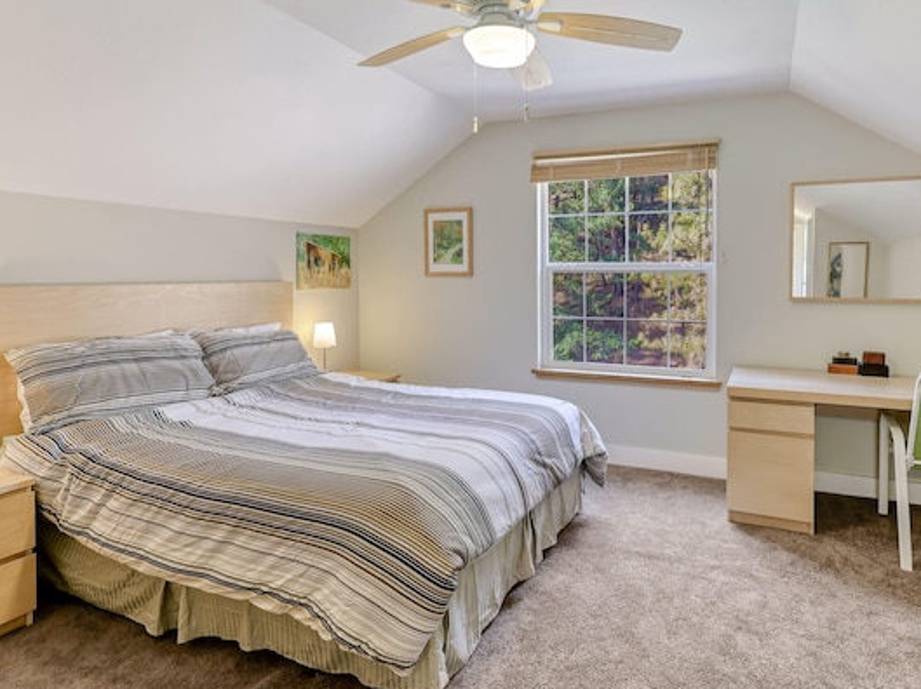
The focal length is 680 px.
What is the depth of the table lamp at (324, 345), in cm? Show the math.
Edge pixels: (324, 321), (324, 370)
True size ≈ 32.7 cm
Size in pixels = 370 - 321 = 49 px
Depth = focal length × true size / size in pixels = 680 × 32.7 / 49 = 453.8 cm
